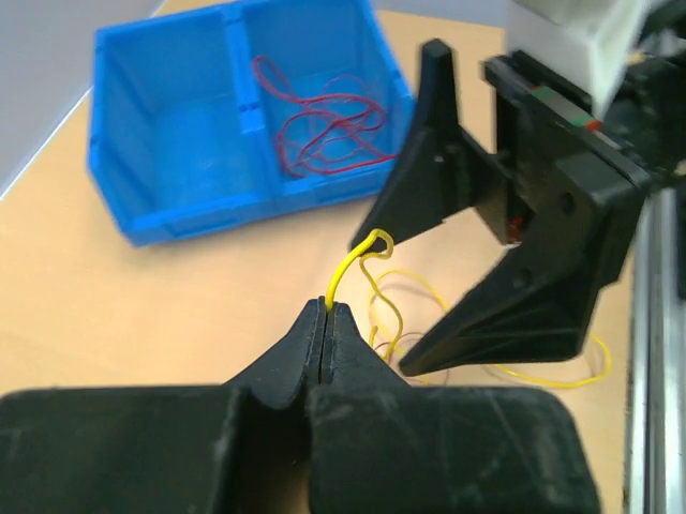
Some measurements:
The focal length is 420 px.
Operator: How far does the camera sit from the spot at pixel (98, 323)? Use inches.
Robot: 16.5 inches.
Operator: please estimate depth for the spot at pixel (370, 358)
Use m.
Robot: 0.092 metres.
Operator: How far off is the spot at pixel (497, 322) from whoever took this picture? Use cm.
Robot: 17.7 centimetres.
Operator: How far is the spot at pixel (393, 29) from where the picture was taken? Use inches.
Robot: 23.7 inches.
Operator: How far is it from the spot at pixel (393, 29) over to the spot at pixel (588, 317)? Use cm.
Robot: 56.7 centimetres.
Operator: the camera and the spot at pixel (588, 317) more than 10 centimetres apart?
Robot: Yes.
